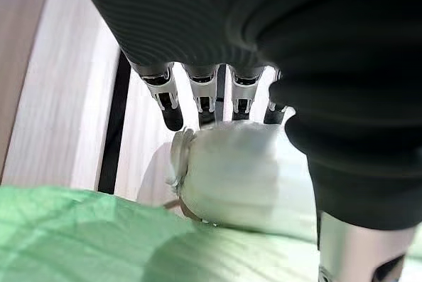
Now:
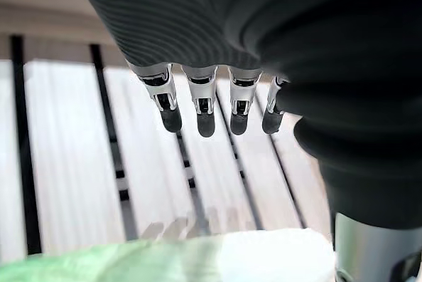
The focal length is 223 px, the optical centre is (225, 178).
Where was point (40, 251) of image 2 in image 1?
[111, 194]
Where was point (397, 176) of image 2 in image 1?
on the gripper
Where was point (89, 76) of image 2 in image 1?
hidden
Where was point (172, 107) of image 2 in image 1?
on the gripper
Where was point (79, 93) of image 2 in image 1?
hidden
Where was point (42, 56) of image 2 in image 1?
out of view
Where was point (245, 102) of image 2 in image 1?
on the gripper
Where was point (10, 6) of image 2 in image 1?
out of view
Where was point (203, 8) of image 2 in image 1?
on the gripper
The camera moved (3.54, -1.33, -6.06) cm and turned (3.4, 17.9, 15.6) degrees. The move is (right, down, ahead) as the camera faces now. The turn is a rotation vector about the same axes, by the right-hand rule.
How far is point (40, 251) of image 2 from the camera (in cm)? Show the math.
Same point in image 1: (111, 194)
Lens distortion: small
Without the rotation = (111, 194) rotated by (-3.4, -17.9, -15.6) degrees = (15, 262)
Parallax in x = 15 − 40 = -25 px
Pixels from centre = 15 − 225 = -210 px
Depth = (focal length × move right − pixels from centre × move ahead) ÷ parallax = (223 × 3.54 − (-210) × (-6.06)) ÷ (-25) = (789.42 − 1272.6) ÷ (-25) = -483.18 ÷ (-25) = 19.3 cm
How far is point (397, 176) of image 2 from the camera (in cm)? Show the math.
Same point in image 1: it moves with the camera, so can't triangulate
Estimated depth ≈ 4.7 cm
